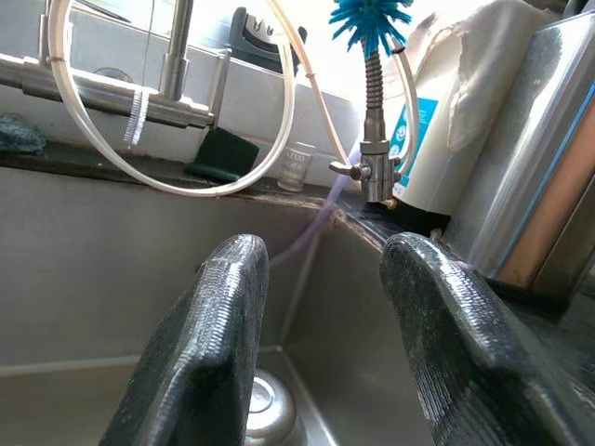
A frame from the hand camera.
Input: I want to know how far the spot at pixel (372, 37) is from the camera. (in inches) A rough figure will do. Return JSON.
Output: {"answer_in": 11}
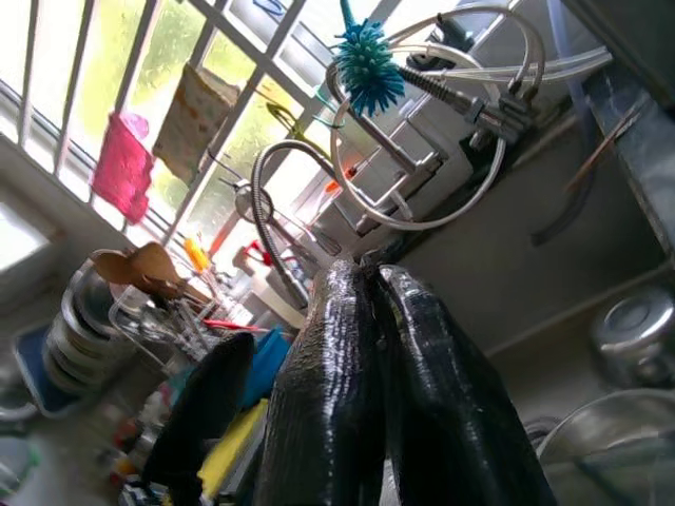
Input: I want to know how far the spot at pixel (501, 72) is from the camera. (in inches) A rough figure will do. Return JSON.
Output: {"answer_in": 18}
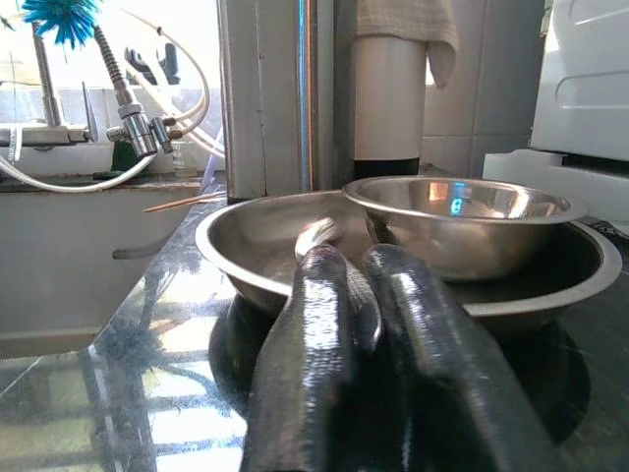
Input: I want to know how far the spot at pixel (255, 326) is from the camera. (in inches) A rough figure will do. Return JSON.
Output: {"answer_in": 7}
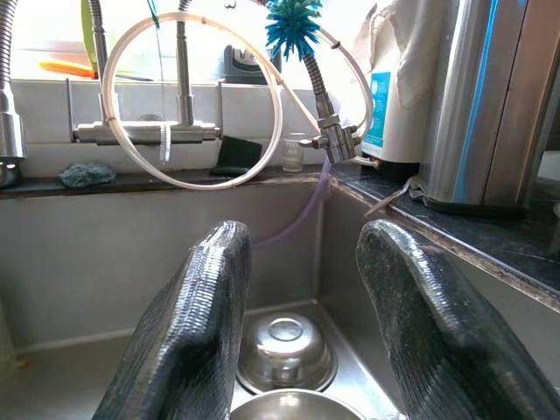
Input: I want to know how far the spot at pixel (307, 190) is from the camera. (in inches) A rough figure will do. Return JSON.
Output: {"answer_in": 21}
